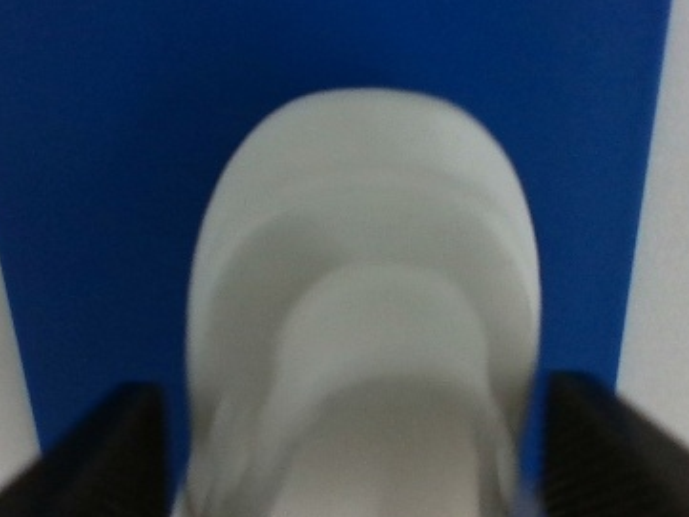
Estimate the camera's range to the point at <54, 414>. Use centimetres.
The point at <54, 414> sits about 14.0 centimetres away.
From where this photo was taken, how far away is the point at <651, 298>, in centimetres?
Roughly 13.8 centimetres.
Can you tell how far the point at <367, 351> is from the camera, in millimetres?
Somewhere near 105 millimetres.
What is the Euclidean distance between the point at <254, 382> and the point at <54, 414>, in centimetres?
Around 4.8 centimetres, point to point.
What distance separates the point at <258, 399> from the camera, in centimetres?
Approximately 11.0 centimetres.
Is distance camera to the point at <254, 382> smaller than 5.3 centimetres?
nope
